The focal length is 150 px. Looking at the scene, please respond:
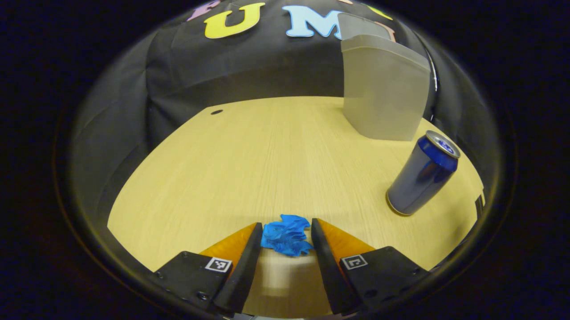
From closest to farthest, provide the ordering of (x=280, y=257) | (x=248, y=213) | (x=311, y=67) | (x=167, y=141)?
1. (x=280, y=257)
2. (x=248, y=213)
3. (x=167, y=141)
4. (x=311, y=67)

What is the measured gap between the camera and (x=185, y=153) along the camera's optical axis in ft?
0.987

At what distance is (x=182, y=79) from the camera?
51.7 centimetres

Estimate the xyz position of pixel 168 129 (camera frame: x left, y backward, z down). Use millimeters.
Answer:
(845, -751, -296)

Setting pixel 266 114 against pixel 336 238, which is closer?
pixel 336 238

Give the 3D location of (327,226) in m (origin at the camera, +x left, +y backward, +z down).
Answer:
(-0.042, -0.122, 0.068)

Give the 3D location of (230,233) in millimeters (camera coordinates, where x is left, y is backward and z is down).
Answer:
(65, -147, 96)

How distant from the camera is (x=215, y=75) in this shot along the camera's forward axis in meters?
0.540

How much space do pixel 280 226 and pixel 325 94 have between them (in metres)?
0.722

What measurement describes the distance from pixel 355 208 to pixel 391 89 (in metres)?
0.264

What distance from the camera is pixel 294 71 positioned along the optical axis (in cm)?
54.6

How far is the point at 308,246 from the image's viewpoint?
12.0 centimetres

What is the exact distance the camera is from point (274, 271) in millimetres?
108

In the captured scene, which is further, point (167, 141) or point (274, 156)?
point (167, 141)

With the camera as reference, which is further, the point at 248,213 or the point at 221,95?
the point at 221,95

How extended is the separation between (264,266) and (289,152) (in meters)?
0.215

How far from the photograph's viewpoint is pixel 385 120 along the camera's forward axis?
0.783 ft

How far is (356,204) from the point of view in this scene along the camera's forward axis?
0.542ft

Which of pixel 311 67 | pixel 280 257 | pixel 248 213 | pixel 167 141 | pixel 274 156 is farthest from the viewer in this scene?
pixel 311 67

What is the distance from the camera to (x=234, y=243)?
97 millimetres

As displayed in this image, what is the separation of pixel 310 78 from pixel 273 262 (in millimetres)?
764

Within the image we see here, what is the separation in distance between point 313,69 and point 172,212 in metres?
0.781

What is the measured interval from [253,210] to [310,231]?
7.9cm
